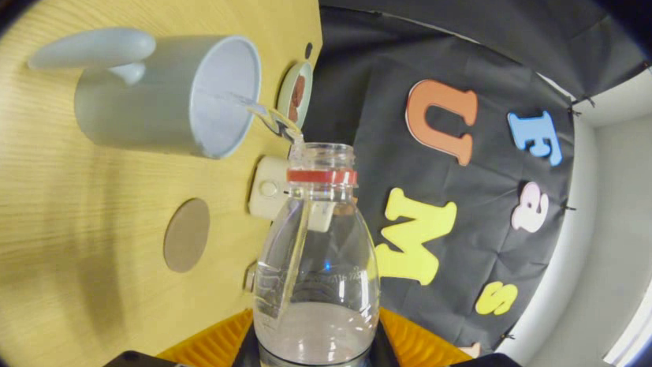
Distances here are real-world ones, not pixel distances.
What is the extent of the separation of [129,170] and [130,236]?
72 millimetres

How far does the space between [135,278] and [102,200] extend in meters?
0.105

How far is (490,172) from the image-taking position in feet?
2.897

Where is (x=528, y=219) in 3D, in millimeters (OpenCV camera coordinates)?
(935, 155, 907)

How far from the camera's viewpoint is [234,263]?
1.477 ft

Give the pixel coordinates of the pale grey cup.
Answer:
[167,95]

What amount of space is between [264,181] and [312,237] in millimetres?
395

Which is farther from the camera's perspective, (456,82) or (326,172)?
(456,82)

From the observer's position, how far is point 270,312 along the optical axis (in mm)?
91

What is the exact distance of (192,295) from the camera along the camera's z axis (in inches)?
12.00

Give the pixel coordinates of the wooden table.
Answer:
(56, 233)

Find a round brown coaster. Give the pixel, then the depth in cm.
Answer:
[187,234], 28.8 cm

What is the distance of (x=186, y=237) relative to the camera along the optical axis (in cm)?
28.7

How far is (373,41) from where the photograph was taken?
0.835 meters

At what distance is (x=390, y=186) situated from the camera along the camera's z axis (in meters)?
0.854

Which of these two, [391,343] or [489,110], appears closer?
[391,343]

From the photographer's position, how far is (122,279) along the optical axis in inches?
6.79

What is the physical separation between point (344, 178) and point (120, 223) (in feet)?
0.685

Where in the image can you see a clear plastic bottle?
(316, 288)

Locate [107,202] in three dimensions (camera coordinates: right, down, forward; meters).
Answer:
(-0.183, 0.012, 0.159)

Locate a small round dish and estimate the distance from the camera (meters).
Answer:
(294, 92), 0.551 meters

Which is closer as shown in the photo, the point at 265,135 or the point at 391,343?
the point at 391,343
